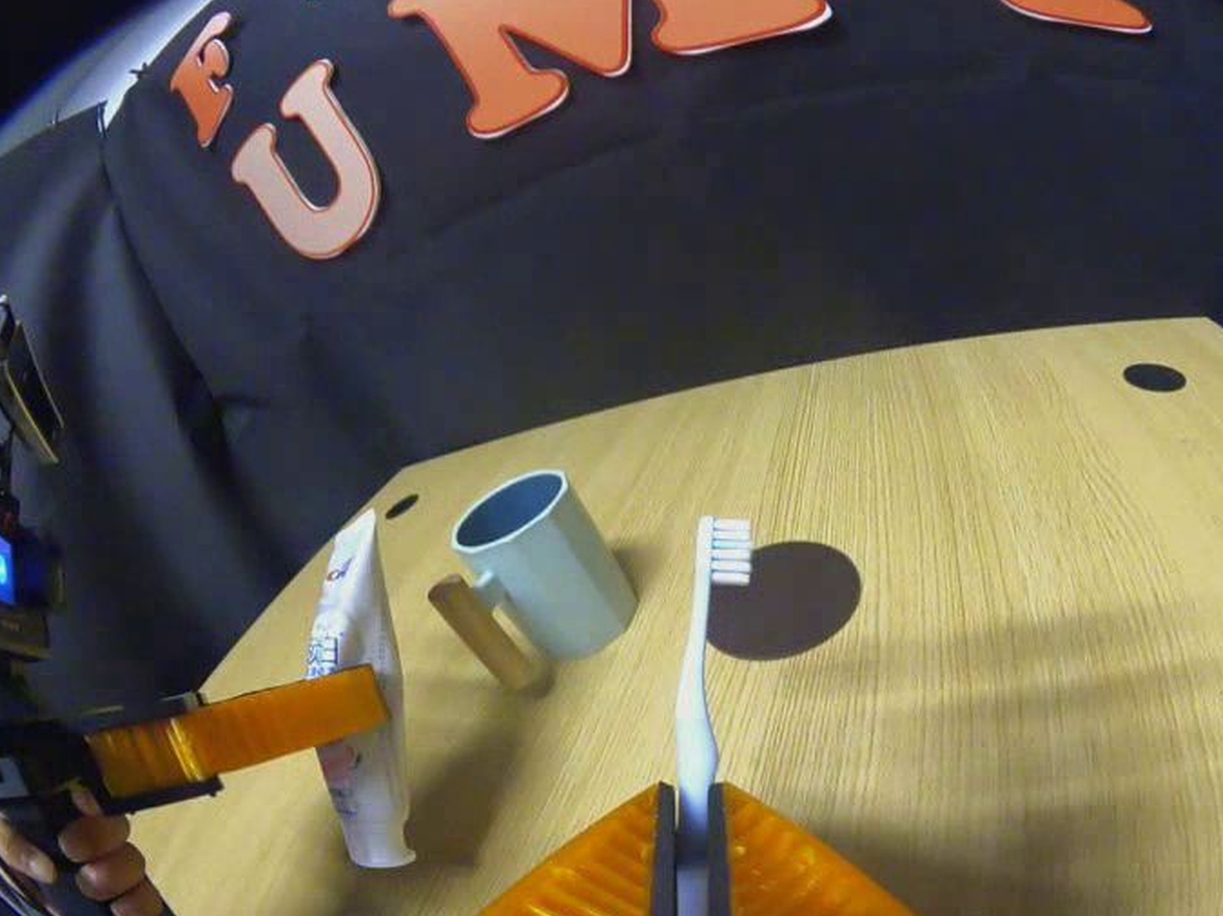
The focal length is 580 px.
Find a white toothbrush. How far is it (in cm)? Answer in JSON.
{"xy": [697, 737], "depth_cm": 14.5}
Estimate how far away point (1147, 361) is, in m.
0.330
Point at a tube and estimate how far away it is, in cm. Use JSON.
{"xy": [371, 804], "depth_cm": 18.9}
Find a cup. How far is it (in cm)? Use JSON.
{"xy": [543, 566], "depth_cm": 28.5}
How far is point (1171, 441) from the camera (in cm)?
26.0
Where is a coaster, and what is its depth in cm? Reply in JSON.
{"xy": [788, 597], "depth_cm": 29.1}
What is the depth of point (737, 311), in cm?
49.9
